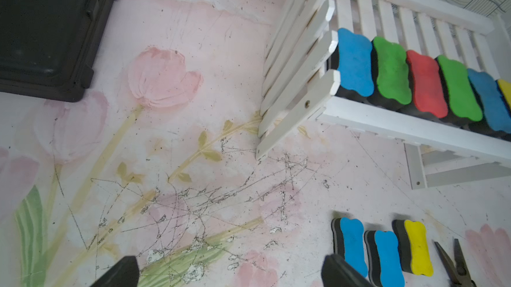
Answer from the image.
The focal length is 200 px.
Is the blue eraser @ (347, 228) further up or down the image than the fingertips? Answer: In the image, the blue eraser @ (347, 228) appears further up.
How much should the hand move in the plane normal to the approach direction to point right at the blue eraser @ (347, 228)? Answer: Move 16.5 centimetres to the right and 12.2 centimetres down.
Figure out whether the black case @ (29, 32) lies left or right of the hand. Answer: For the black case @ (29, 32), it's left.
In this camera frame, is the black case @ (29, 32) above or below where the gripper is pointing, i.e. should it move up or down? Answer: Move the hand up.
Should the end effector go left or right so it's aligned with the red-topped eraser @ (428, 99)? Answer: Right.
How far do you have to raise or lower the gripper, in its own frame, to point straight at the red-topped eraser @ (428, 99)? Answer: Go 5.0 centimetres up.
